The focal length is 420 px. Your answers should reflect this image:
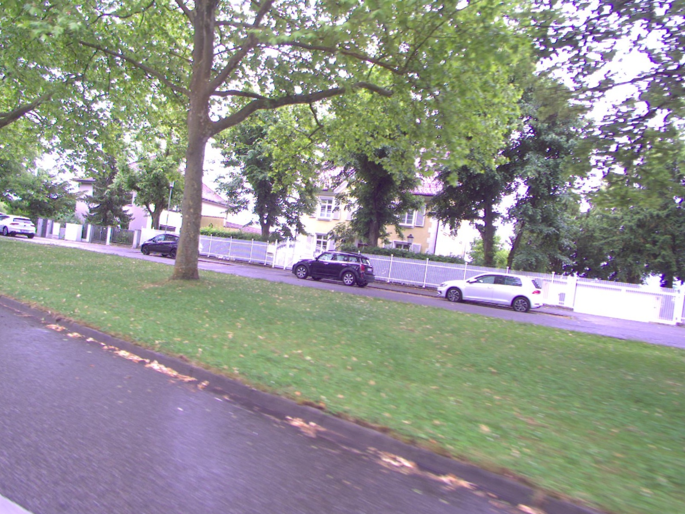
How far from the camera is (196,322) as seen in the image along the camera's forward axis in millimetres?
7423

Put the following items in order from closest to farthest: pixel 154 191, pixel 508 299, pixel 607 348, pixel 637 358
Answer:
1. pixel 637 358
2. pixel 607 348
3. pixel 508 299
4. pixel 154 191

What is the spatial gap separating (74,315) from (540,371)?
7.57m

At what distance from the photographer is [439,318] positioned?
993cm

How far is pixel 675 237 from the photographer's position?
24318 mm

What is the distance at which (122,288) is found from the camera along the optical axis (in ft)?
33.7

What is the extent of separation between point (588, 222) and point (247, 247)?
77.5ft

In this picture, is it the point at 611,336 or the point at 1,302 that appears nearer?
the point at 1,302

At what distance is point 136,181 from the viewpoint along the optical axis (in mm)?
34240

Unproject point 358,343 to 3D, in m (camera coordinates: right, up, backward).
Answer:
(0.26, -1.42, -7.15)

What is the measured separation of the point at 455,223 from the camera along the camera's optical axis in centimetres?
2725

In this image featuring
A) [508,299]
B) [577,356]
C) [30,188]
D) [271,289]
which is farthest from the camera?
[30,188]

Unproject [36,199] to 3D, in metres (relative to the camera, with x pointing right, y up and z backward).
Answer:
(-29.79, 5.38, -40.40)

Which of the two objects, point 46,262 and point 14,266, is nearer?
point 14,266

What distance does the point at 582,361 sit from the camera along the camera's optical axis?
22.9 ft

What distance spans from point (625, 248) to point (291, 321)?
1027 inches

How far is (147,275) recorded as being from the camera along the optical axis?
41.0 ft

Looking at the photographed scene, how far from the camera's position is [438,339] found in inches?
305

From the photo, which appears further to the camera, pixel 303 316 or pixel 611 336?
pixel 611 336

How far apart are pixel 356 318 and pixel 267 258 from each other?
67.4 ft

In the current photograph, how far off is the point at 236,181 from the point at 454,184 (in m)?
21.7

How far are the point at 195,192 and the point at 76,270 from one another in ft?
16.1

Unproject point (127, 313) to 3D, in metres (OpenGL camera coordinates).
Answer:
(-3.94, -1.00, -7.61)
